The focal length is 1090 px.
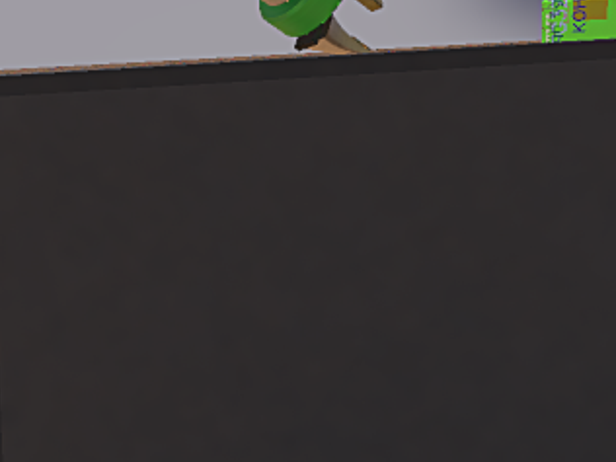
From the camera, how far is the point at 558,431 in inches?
14.07

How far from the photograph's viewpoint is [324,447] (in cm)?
34.5

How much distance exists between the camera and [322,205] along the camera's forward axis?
37.1cm

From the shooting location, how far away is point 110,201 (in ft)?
1.18

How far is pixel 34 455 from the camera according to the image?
331 millimetres

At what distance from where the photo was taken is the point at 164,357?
34.7 centimetres

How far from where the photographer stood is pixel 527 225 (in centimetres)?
37.9
